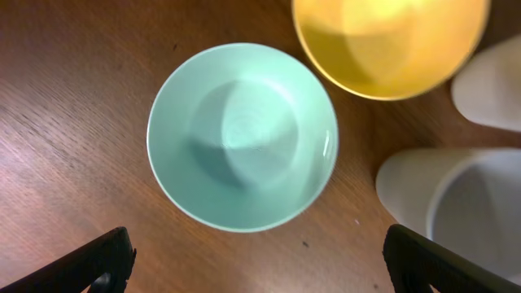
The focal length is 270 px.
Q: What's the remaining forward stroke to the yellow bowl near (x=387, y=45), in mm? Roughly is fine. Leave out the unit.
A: 152
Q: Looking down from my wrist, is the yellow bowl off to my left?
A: no
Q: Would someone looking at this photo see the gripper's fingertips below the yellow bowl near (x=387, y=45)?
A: yes
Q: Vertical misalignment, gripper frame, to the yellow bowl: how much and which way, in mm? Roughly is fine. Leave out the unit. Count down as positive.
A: -53
